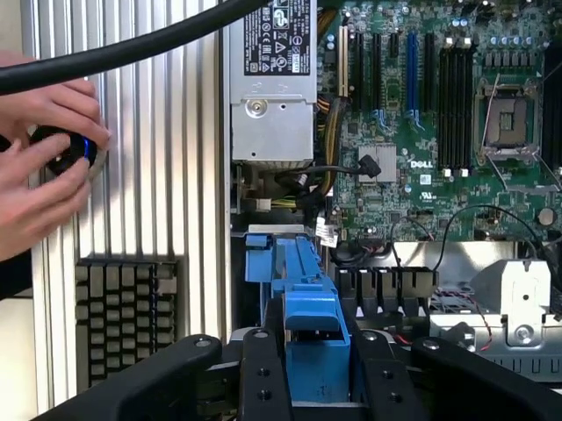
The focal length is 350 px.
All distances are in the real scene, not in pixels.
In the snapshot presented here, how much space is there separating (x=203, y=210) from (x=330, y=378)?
350 mm

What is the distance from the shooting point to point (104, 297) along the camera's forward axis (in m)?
0.416

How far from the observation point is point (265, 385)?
8.0 cm

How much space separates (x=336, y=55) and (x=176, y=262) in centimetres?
31.4

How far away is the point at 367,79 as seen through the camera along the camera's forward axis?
0.409 m

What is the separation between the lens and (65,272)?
445 mm

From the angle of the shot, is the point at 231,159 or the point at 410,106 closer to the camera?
the point at 231,159

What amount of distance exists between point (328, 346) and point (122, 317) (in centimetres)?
37.8

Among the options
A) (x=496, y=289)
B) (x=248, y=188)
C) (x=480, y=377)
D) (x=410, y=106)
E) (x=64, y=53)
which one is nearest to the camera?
(x=480, y=377)

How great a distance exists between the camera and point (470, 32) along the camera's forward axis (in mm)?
405

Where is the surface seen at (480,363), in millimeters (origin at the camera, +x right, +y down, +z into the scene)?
(55, 41, 93)

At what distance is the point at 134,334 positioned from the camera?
417 mm

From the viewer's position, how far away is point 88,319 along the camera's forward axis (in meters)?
0.420

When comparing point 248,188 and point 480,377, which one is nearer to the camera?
point 480,377

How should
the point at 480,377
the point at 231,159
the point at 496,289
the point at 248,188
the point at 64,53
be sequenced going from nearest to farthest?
the point at 480,377 < the point at 231,159 < the point at 248,188 < the point at 496,289 < the point at 64,53

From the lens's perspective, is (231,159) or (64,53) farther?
(64,53)

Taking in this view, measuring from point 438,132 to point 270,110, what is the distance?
247 mm

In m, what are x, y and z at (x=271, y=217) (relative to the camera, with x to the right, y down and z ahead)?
(-0.009, 0.004, 0.349)

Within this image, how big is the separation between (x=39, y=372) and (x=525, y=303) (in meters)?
0.588

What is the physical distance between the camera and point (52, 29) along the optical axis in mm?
427

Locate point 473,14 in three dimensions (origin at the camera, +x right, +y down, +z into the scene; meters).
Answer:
(0.228, -0.237, 0.404)

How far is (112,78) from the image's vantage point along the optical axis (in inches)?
17.01

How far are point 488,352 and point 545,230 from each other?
0.183m
